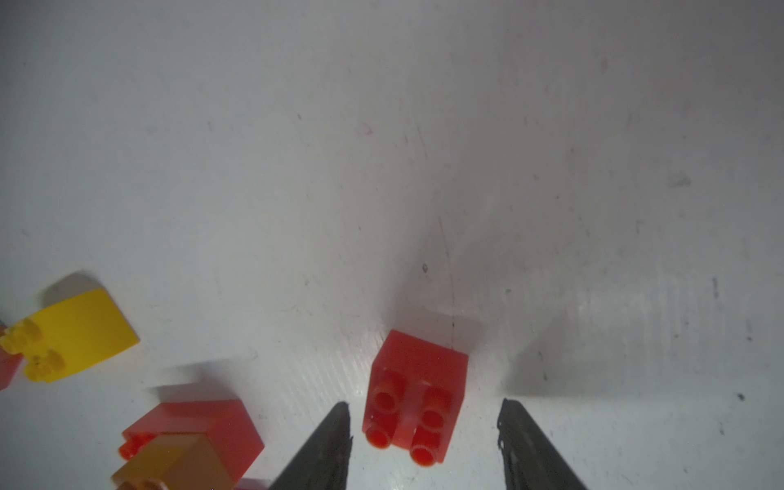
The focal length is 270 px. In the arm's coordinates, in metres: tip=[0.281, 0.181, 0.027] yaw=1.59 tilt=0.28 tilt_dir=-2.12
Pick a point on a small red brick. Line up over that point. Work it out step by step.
Small red brick: pixel (418, 394)
Spot straight below the gripper: (419, 411)
Error right in the picture ≈ 0.000 m
Error up in the picture ≈ 0.011 m
Picture right, in the arm's axes = (cos(yaw), sin(yaw)) = (cos(1.59), sin(1.59)) = (-0.019, 1.000)
Picture up, in the arm's axes = (-sin(yaw), cos(yaw)) = (-1.000, -0.019)
Move = error right × picture right + error up × picture up = 0.000 × (-0.019, 1.000) + 0.011 × (-1.000, -0.019) = (-0.011, 0.000) m
New position = tip + move = (0.281, 0.181) + (-0.011, 0.000) = (0.270, 0.181) m
Length of the move = √((-0.011)² + 0.000²) = 0.011 m
Lined up already (within 0.02 m)? 0.011 < 0.02, so yes
